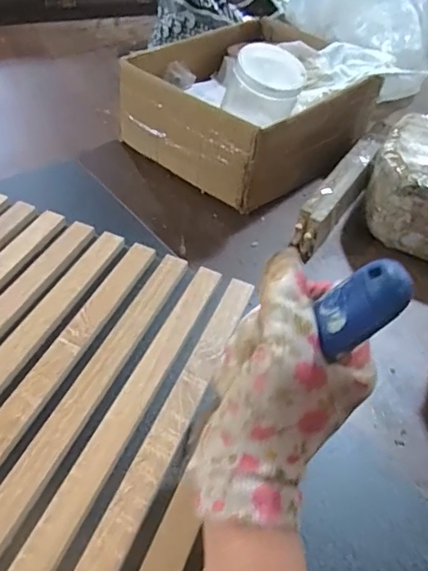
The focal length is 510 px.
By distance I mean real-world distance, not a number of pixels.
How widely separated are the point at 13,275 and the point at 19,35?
79.9cm

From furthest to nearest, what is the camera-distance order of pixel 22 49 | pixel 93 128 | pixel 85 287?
pixel 22 49
pixel 93 128
pixel 85 287

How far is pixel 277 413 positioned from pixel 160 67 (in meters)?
0.637

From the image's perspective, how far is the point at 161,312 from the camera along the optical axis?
15.60 inches

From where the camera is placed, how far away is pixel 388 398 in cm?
49.3

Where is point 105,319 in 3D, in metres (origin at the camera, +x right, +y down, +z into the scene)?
(-0.084, 0.026, 0.387)

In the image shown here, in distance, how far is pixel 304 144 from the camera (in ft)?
2.206

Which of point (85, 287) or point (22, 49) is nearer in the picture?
point (85, 287)

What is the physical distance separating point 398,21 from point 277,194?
0.408 m

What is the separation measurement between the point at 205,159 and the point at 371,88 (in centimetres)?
26.0

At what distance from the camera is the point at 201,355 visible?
375mm

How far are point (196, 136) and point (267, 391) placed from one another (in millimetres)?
478

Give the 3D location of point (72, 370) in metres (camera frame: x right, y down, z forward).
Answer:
(-0.099, 0.059, 0.353)

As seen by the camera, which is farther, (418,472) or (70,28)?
(70,28)

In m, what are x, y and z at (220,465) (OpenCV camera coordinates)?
(0.003, 0.080, 0.230)

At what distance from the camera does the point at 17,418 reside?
32.2 cm

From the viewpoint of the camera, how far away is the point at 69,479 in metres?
0.301

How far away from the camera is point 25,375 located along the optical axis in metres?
0.345

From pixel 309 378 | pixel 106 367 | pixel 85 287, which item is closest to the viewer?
pixel 309 378

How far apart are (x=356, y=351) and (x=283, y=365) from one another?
43mm

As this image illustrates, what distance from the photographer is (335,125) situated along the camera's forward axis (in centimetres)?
69.5

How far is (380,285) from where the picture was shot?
0.212 metres

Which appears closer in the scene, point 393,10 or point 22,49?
point 393,10
